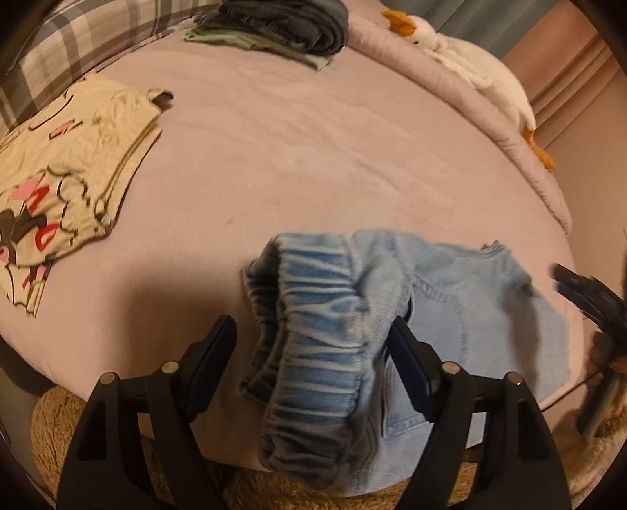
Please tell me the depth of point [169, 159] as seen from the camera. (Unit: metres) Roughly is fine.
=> ~0.15 metres
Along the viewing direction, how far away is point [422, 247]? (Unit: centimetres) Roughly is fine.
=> ~18 centimetres
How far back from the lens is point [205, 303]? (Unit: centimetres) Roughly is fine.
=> ~13 centimetres
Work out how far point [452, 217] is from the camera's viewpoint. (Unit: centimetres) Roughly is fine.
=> ~25 centimetres
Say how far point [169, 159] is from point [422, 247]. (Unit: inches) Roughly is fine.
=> ~8 inches
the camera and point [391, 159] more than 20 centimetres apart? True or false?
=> True
